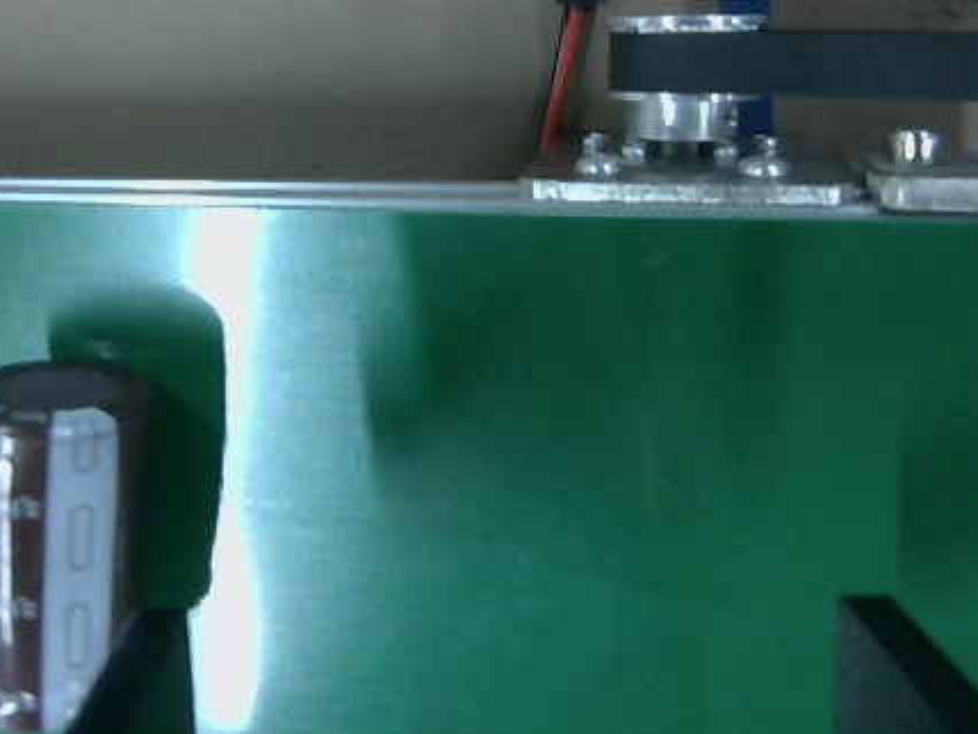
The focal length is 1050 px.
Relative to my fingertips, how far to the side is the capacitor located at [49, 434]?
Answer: 69 mm left
